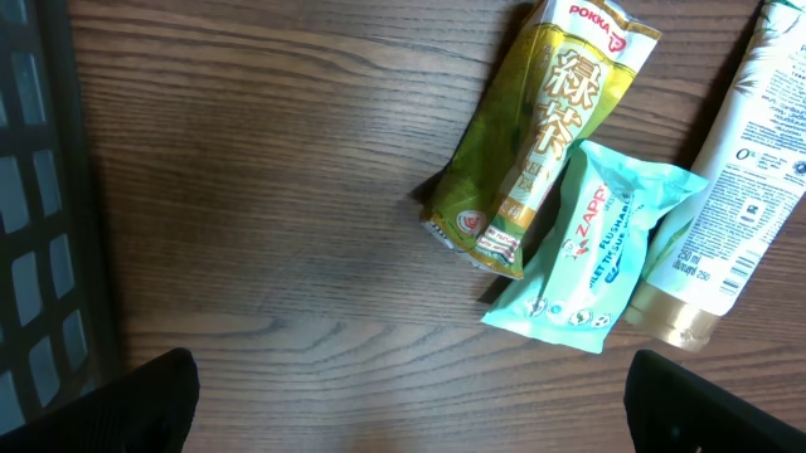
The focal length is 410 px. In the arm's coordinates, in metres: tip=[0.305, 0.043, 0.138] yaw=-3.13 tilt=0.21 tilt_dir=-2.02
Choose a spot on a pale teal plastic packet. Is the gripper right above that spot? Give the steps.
Pale teal plastic packet: at (561, 307)
Where the gripper would land: (378, 219)
Error right in the image ≈ 0.101 m
Error up in the image ≈ -0.046 m
Image right, in the arm's axes = (cos(yaw), sin(yaw)) = (cos(-3.13), sin(-3.13)) = (-1.000, -0.012)
Image up, in the arm's axes = (-sin(yaw), cos(yaw)) = (0.012, -1.000)
Move = error right * image right + error up * image up = 0.101 * (-1.000, -0.012) + (-0.046) * (0.012, -1.000) = (-0.102, 0.045) m
New position = tip + move = (0.305, 0.043) + (-0.102, 0.045) = (0.203, 0.088) m
Distance to move = sqrt((-0.102)^2 + 0.045^2) = 0.111 m
Lined up (within 0.02 m)? 0.111 >= 0.02, so no
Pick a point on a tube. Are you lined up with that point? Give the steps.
Tube: at (718, 232)
Where the gripper would land: (378, 219)
Error right in the image ≈ 0.178 m
Error up in the image ≈ 0.001 m
Image right, in the arm's axes = (cos(yaw), sin(yaw)) = (cos(-3.13), sin(-3.13)) = (-1.000, -0.012)
Image up, in the arm's axes = (-sin(yaw), cos(yaw)) = (0.012, -1.000)
Move = error right * image right + error up * image up = 0.178 * (-1.000, -0.012) + 0.001 * (0.012, -1.000) = (-0.178, -0.003) m
New position = tip + move = (0.305, 0.043) + (-0.178, -0.003) = (0.127, 0.040) m
Distance to move = sqrt((-0.178)^2 + (-0.003)^2) = 0.178 m
Lined up (within 0.02 m)? 0.178 >= 0.02, so no
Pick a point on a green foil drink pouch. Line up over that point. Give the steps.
Green foil drink pouch: at (581, 49)
Where the gripper would land: (378, 219)
Error right in the image ≈ 0.083 m
Error up in the image ≈ 0.086 m
Image right, in the arm's axes = (cos(yaw), sin(yaw)) = (cos(-3.13), sin(-3.13)) = (-1.000, -0.012)
Image up, in the arm's axes = (-sin(yaw), cos(yaw)) = (0.012, -1.000)
Move = error right * image right + error up * image up = 0.083 * (-1.000, -0.012) + 0.086 * (0.012, -1.000) = (-0.082, -0.087) m
New position = tip + move = (0.305, 0.043) + (-0.082, -0.087) = (0.223, -0.044) m
Distance to move = sqrt((-0.082)^2 + (-0.087)^2) = 0.120 m
Lined up before the move (within 0.02 m)? 0.120 >= 0.02, so no
